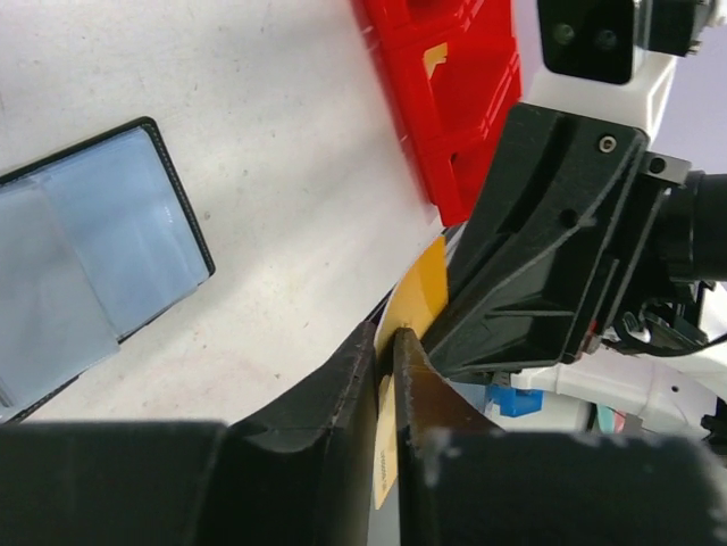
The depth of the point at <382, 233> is 53.1 centimetres.
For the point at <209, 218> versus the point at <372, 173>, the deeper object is the point at <372, 173>.
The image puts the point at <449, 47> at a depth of 57.2 centimetres.
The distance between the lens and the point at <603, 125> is 18.0 centimetres.
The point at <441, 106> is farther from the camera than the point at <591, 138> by 34.7 centimetres.
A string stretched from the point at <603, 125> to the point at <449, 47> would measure 44.5 centimetres.
